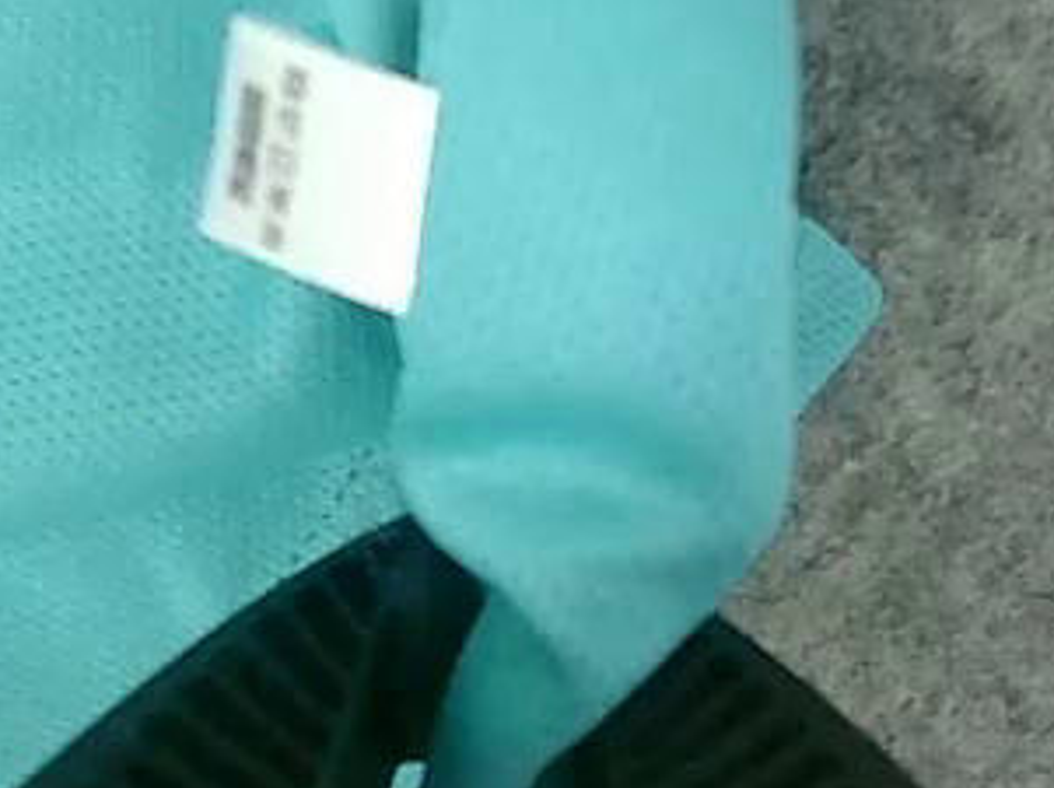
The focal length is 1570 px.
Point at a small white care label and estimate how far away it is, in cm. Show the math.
Pixel: (288, 155)
Opposite edges: (303, 278), (337, 53)
Span in pixels = √((337 − 303)² + (278 − 53)²) = 228 px
Real span ≈ 1.8 cm
Distance from the camera = focal length × real span / span in pixels = 1570 × 1.8 / 228 = 12.4 cm
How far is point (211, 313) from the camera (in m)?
0.136
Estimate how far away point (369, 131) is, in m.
0.123
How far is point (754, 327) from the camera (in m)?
0.115
